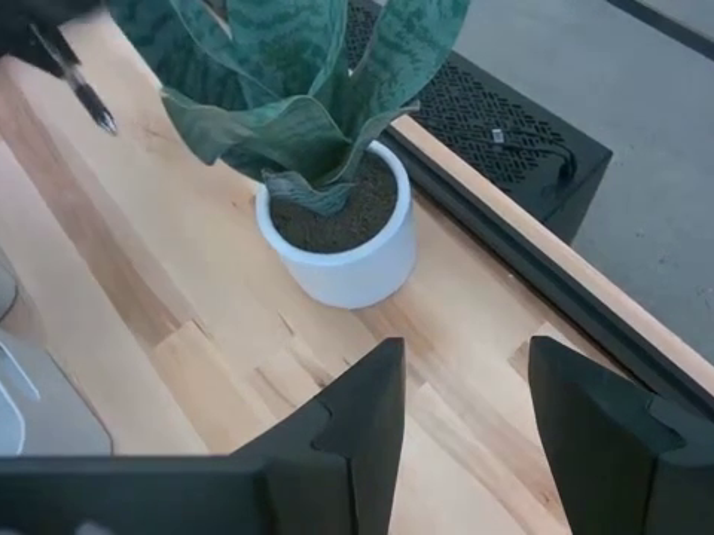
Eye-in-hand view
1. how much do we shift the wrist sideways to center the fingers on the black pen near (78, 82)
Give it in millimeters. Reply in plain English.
From here, 245mm left.
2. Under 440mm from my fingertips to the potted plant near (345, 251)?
yes
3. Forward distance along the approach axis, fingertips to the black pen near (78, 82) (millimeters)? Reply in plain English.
About 254mm.
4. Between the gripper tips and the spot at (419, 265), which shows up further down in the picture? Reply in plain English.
The gripper tips are further down in the picture.
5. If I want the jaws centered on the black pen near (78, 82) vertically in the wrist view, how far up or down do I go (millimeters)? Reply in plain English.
62mm up in the wrist view.
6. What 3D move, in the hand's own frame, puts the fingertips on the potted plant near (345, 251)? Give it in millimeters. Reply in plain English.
The gripper should go 55mm left, 34mm down and 175mm forward.
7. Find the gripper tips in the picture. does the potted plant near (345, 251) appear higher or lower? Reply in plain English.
In the picture, the potted plant near (345, 251) appears higher than the gripper tips.
